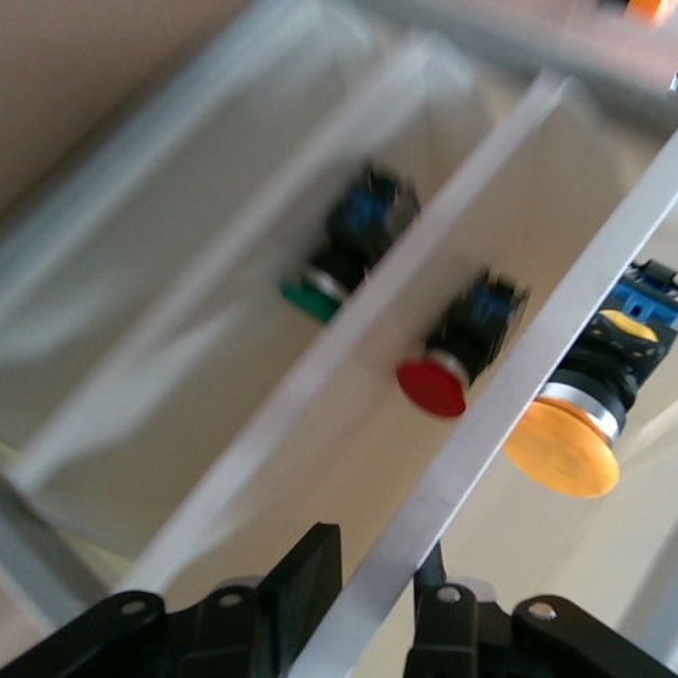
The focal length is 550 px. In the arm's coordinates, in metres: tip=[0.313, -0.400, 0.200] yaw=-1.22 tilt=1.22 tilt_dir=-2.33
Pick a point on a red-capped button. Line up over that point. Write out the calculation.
Red-capped button: at (432, 384)
Where the gripper would land: (8, 232)
Error right in the image: about 0.071 m
Error up in the image: about -0.045 m
Image right, in the arm's axes = (cos(yaw), sin(yaw)) = (cos(-1.22), sin(-1.22)) = (0.344, -0.939)
Image up, in the arm's axes = (-sin(yaw), cos(yaw)) = (0.939, 0.344)
Move = error right * image right + error up * image up = 0.071 * (0.344, -0.939) + (-0.045) * (0.939, 0.344) = (-0.018, -0.082) m
Goal = tip + move = (0.313, -0.400) + (-0.018, -0.082) = (0.295, -0.482) m
Distance to move = sqrt((-0.018)^2 + (-0.082)^2) = 0.084 m
Already lined up (within 0.02 m)? 0.084 >= 0.02, so no
